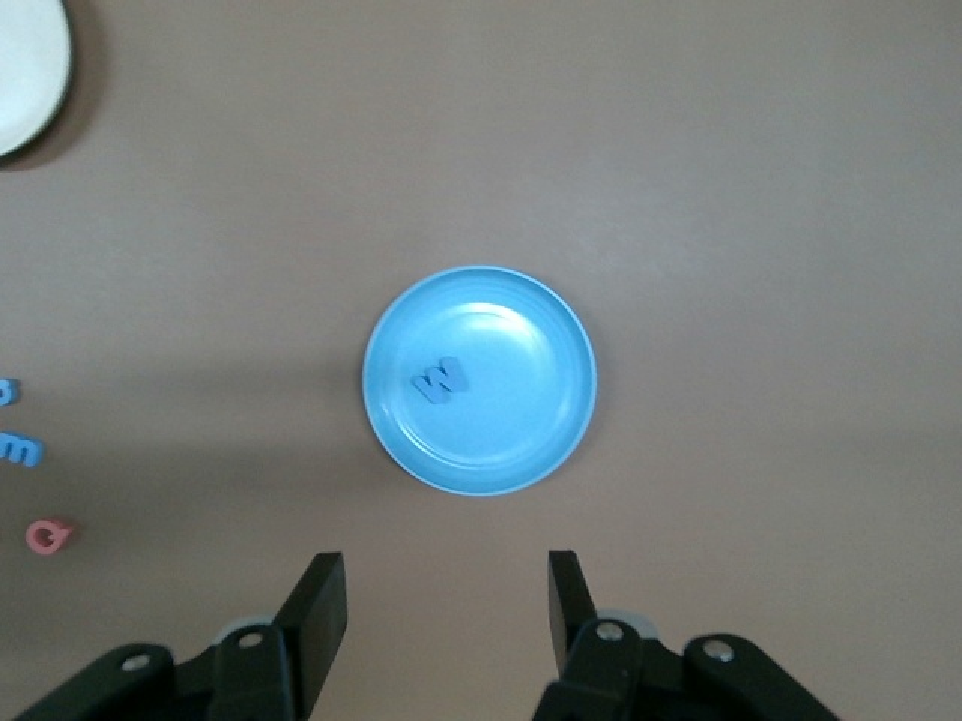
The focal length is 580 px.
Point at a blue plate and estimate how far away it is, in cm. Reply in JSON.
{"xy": [478, 361], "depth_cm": 51.3}
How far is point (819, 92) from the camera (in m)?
0.492
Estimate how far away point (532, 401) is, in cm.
51.6
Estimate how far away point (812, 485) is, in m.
0.530
